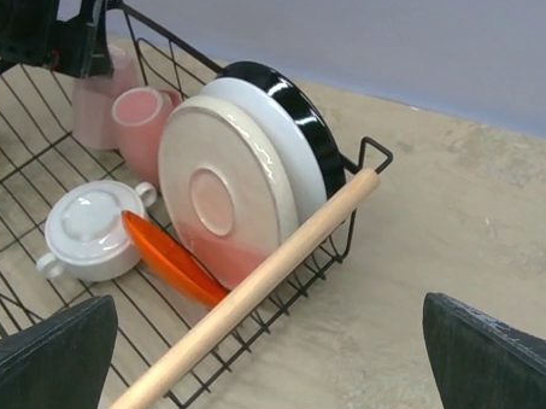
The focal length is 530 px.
### Suppose the gripper slides to the right. Is it moving toward the dark bowl seen at <248, 71>? (Y/N)
N

### For the cream plate seen at <228, 193> to reach the location of the dark bowl seen at <248, 71>, what distances along the camera's left/right, up/down and forward/back are needed? Measure in mm.
19 mm to the right; 116 mm up; 0 mm forward

